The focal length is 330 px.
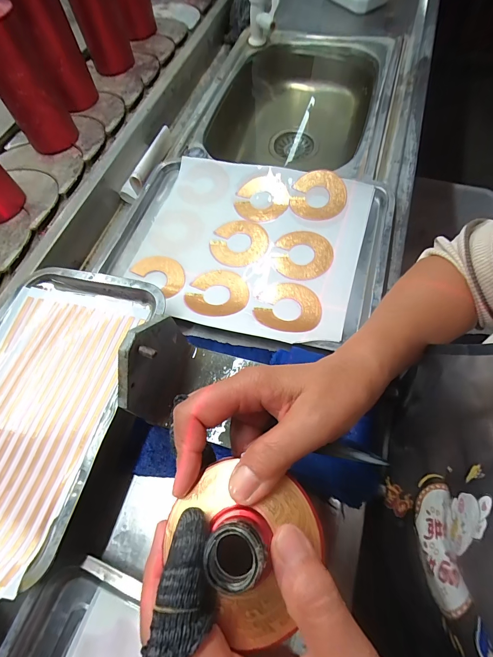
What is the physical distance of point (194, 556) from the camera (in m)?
0.147

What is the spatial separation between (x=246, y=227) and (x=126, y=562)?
1.411ft

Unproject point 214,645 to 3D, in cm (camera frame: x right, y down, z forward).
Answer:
(-1.3, 13.2, 13.6)

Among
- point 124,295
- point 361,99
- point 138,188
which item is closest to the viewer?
point 124,295

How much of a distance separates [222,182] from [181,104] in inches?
12.37

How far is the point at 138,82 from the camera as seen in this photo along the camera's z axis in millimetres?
656

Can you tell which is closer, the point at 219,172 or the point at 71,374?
the point at 71,374

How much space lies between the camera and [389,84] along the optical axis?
60.5 centimetres

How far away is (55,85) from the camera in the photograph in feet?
1.875

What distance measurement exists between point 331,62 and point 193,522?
0.963m

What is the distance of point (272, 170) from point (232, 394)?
17.04 inches

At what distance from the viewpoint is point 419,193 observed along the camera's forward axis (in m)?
1.010

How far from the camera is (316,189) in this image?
0.500 metres

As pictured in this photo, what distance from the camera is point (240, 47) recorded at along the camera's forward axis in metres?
0.733

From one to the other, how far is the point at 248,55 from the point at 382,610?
100.2cm

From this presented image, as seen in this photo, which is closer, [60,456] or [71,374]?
[60,456]

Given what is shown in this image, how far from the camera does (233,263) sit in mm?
464

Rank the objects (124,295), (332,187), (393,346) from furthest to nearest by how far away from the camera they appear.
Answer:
(332,187)
(124,295)
(393,346)

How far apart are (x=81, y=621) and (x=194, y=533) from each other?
254 millimetres

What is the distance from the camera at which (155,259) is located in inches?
18.64

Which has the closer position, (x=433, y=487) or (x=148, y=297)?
(x=433, y=487)

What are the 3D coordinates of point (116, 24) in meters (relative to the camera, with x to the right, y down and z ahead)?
(-0.259, -0.607, 0.651)

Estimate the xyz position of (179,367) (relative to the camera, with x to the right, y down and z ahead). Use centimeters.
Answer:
(-7.6, 4.3, 36.7)
